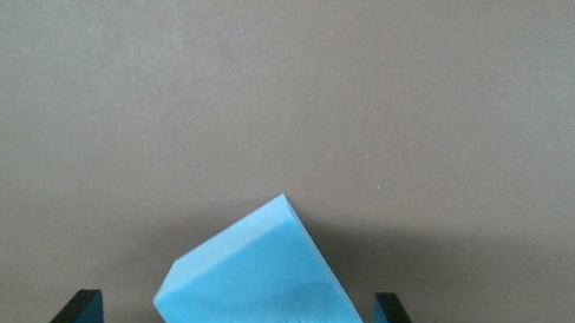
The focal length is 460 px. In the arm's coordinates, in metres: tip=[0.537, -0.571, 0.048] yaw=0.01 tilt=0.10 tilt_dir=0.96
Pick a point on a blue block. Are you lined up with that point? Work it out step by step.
Blue block: pixel (265, 312)
Where the gripper would land: (239, 300)
Gap right in the picture: about 0.008 m
Gap up in the picture: about -0.002 m
Picture right, in the arm's axes = (cos(yaw), sin(yaw)) = (cos(0.01), sin(0.01)) = (1.000, 0.010)
Picture up, in the arm's axes = (-sin(yaw), cos(yaw)) = (-0.010, 1.000)
Move = gap right * picture right + gap up * picture up = 0.008 * (1.000, 0.010) + (-0.002) * (-0.010, 1.000) = (0.008, -0.002) m
Target = tip + move = (0.537, -0.571) + (0.008, -0.002) = (0.545, -0.573) m
Length of the move = sqrt(0.008^2 + (-0.002)^2) = 0.008 m
Lined up (within 0.02 m)? 0.008 < 0.02, so yes
